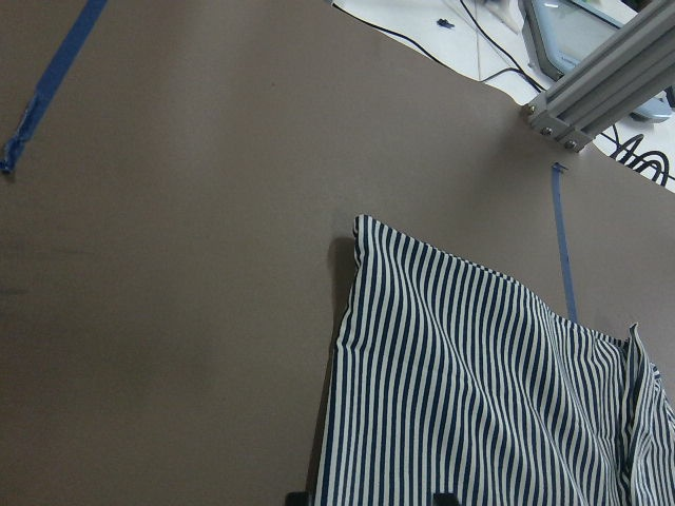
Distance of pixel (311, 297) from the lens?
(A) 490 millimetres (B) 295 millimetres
B
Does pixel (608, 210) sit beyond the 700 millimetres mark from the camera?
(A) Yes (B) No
B
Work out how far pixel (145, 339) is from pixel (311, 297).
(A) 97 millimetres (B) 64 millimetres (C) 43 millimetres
A
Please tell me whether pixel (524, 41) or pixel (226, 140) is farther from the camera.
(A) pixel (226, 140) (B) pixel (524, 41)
B
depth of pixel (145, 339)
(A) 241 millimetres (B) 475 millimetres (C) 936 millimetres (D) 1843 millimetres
A
